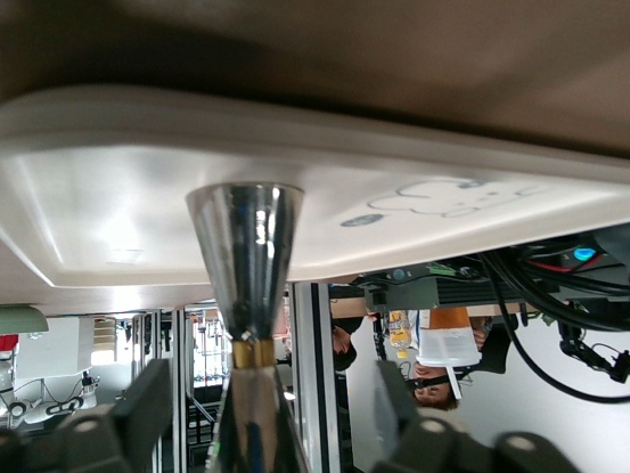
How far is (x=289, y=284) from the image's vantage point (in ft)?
1.817

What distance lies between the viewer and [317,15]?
64 mm

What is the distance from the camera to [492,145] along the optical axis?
0.367 ft

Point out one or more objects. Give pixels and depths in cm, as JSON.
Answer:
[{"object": "silver metal vessel", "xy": [245, 245], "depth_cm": 13.8}]

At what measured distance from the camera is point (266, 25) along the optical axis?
6.5 centimetres

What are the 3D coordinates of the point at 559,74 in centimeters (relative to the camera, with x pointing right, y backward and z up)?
(4.8, -8.7, 3.2)

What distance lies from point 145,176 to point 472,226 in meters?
0.177

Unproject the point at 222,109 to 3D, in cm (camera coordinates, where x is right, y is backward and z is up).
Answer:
(-1.7, -7.8, 2.3)

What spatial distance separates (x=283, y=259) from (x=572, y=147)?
0.095 m

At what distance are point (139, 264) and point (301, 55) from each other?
267 mm

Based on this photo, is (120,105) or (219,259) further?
(219,259)

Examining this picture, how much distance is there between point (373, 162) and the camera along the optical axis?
0.320 feet

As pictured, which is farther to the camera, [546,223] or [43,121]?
[546,223]

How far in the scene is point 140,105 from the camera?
2.83 inches

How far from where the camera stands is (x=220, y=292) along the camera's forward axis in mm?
143

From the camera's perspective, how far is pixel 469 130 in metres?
0.113

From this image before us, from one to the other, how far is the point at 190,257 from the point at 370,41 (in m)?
0.238

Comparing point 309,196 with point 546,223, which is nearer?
point 309,196
